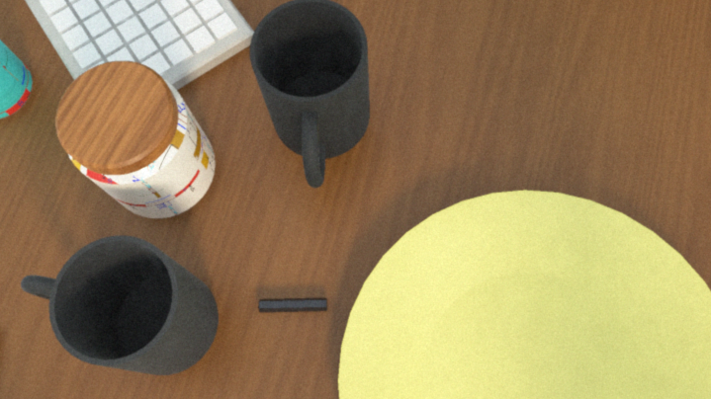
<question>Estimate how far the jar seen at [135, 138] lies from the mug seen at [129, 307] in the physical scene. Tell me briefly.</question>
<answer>They're about 13 cm apart.</answer>
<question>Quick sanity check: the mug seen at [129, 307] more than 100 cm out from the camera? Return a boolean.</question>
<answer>False</answer>
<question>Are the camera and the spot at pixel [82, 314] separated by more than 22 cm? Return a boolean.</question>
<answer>True</answer>
